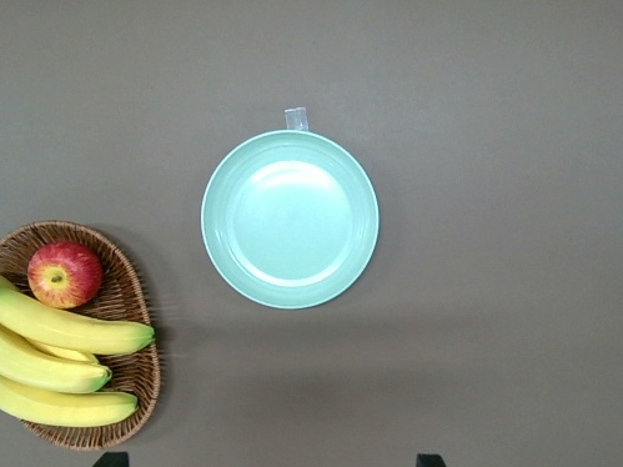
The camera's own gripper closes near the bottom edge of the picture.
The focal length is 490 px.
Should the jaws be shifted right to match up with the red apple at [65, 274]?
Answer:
No
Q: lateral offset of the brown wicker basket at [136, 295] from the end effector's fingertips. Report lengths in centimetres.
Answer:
Left 18.5 cm
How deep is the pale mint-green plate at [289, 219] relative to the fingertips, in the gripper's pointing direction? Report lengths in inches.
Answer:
Around 15.8 in
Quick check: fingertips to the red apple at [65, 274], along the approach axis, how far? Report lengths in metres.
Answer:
Around 0.369 m
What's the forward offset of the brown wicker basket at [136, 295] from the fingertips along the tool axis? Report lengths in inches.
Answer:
Around 15.7 in
